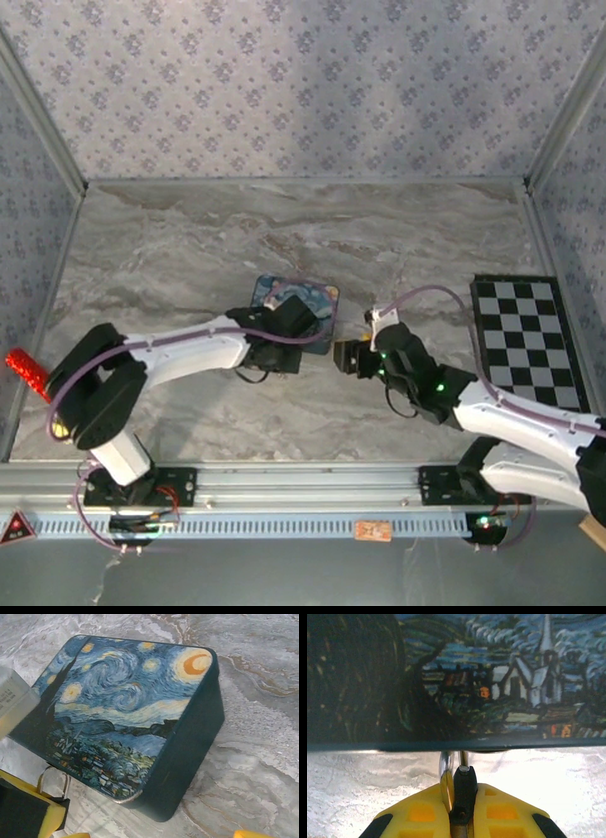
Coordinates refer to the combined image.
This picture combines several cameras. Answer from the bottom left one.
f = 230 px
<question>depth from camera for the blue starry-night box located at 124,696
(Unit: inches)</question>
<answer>7.0</answer>
